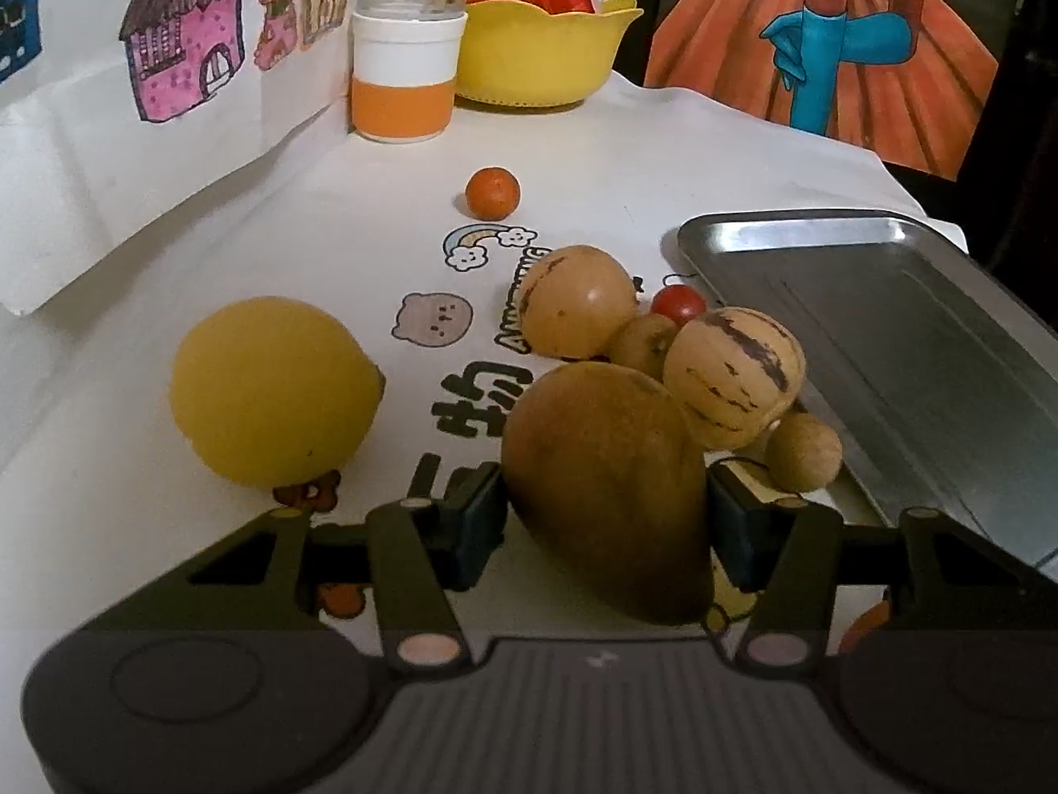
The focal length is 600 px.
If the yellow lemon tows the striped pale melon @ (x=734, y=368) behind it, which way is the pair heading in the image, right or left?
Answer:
Left.
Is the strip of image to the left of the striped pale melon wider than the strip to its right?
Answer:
Yes.
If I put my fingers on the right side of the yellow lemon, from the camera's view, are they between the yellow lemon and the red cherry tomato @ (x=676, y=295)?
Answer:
Yes.
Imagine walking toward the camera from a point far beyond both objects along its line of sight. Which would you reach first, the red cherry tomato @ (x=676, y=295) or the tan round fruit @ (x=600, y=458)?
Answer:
The red cherry tomato.
